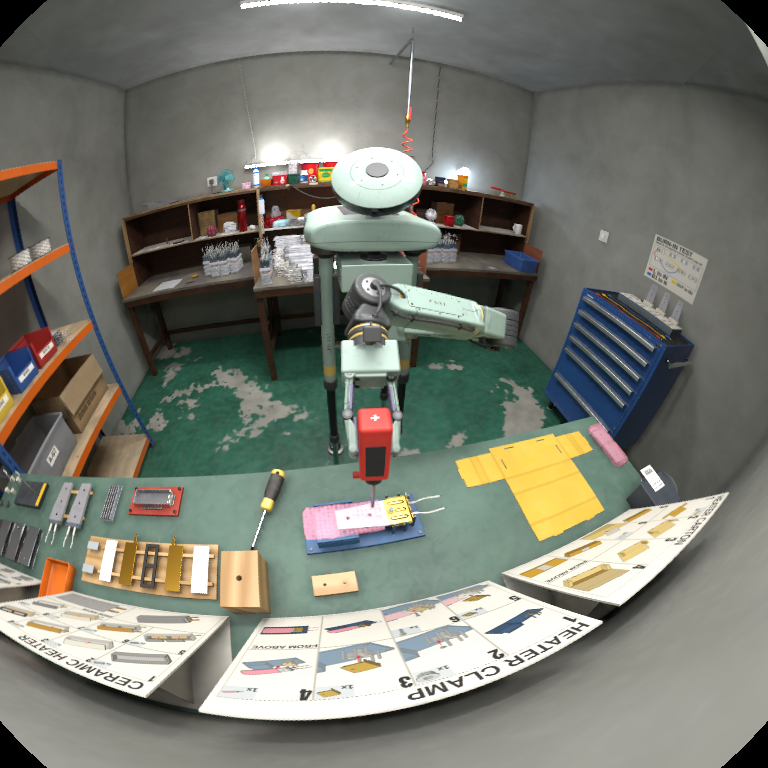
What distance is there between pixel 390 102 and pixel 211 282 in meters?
2.024

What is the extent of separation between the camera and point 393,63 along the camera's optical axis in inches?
59.90

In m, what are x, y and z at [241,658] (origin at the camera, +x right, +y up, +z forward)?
(-0.180, -0.346, 0.248)

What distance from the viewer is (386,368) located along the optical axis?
43.2 centimetres

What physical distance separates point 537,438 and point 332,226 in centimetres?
79.4

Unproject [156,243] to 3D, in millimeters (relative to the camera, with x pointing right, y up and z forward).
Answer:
(-1995, 1232, 1986)

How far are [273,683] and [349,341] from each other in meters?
0.457

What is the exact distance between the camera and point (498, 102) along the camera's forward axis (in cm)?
182.7

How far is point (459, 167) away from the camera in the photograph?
2.224m

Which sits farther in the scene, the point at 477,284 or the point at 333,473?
the point at 477,284

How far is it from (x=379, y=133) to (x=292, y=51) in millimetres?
1072

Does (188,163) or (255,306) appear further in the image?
(255,306)

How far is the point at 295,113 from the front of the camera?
1.684 metres

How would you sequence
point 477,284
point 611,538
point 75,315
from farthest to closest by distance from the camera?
point 477,284 > point 75,315 > point 611,538

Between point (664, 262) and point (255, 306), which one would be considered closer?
point (664, 262)

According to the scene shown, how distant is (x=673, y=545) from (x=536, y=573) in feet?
0.813

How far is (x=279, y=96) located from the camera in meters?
1.553

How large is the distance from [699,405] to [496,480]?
5.479 feet

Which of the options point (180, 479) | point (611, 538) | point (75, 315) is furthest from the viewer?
point (75, 315)

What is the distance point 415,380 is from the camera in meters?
2.330

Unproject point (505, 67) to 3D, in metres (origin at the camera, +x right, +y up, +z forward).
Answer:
(0.980, 2.552, 1.389)

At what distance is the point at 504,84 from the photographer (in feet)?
5.580

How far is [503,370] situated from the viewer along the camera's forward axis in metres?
2.505
